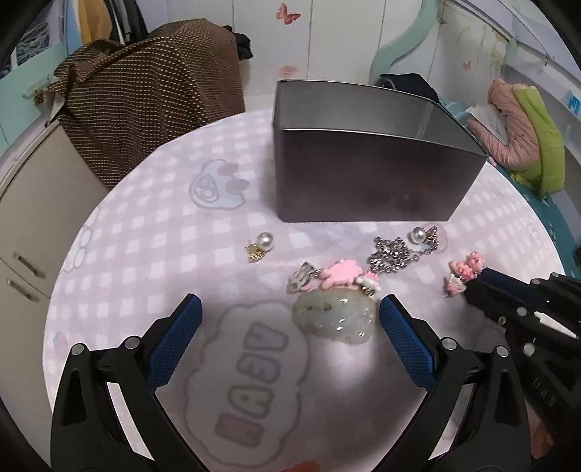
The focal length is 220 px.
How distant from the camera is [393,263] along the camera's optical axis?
0.425ft

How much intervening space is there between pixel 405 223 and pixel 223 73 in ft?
2.420

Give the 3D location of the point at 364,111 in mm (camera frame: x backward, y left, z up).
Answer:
(-168, -65, 108)

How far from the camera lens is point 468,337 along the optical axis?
96 millimetres

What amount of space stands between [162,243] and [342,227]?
12.5 cm

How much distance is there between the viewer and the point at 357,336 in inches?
4.12

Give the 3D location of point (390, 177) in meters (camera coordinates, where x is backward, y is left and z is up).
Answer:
(-0.117, -0.058, 0.032)

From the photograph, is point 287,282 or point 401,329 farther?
point 287,282

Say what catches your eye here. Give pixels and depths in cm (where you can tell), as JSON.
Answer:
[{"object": "pale green jade stone", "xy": [334, 316], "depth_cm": 11.1}, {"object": "beige cabinet", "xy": [32, 225]}, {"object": "silver chain", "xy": [392, 254]}, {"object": "pink clip charm", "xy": [341, 276], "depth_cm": 12.2}, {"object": "open dark metal tin", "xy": [363, 174], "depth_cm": 11.6}, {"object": "brown dotted cloth", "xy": [152, 98], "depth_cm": 39.0}]

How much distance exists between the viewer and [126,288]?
116 mm

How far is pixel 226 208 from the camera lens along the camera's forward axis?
0.156 meters

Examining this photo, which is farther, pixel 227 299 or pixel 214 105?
pixel 214 105

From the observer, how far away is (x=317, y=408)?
3.28 inches

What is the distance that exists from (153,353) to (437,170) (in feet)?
0.550

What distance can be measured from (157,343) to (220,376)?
0.043m

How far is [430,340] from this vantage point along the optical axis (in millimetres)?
67

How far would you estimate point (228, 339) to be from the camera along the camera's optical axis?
104mm

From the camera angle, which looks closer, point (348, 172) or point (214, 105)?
point (348, 172)
